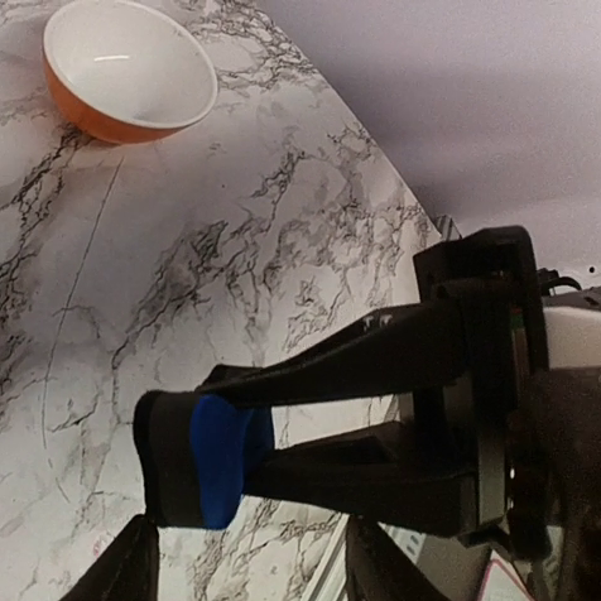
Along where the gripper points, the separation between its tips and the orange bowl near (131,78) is 24 cm.
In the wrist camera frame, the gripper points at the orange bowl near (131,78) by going up.
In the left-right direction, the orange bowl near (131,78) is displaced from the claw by 8 cm left.
